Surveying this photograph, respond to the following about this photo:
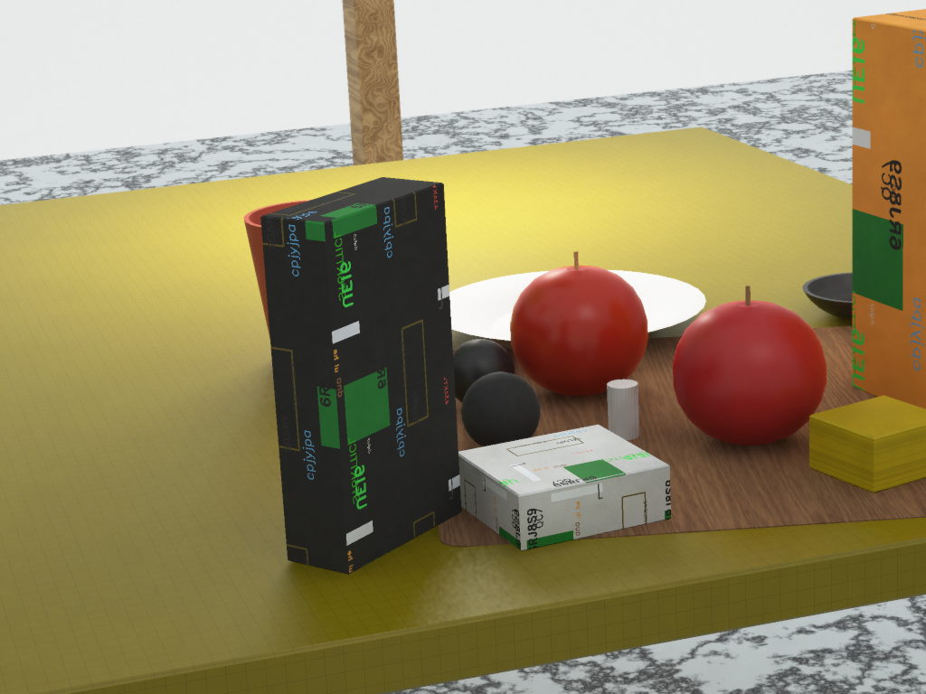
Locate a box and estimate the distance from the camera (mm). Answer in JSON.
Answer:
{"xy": [363, 370], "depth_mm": 991}

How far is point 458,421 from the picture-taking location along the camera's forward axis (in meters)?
1.21

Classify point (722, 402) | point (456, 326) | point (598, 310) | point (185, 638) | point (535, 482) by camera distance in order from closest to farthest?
point (185, 638) → point (535, 482) → point (722, 402) → point (598, 310) → point (456, 326)

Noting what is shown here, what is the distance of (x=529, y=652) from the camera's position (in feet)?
3.15

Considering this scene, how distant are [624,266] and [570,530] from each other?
53.8 cm

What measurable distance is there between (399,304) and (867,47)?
332 millimetres

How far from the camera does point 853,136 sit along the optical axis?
1.20m

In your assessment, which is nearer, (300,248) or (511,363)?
(300,248)

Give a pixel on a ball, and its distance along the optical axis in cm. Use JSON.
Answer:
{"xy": [500, 409], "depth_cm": 113.6}

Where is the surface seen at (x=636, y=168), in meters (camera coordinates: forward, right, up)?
(1.870, 0.151, 0.156)

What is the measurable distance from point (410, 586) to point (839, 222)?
748 mm

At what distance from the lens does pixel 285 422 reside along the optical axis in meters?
1.00

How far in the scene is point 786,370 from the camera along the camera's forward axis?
3.642ft

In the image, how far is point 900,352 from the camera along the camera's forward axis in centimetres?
118.9

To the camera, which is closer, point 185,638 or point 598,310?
point 185,638

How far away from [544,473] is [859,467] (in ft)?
0.53

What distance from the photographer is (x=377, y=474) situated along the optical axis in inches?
39.76

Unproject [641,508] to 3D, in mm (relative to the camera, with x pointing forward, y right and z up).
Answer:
(1041, 87, -78)

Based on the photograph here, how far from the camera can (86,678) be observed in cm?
90.7
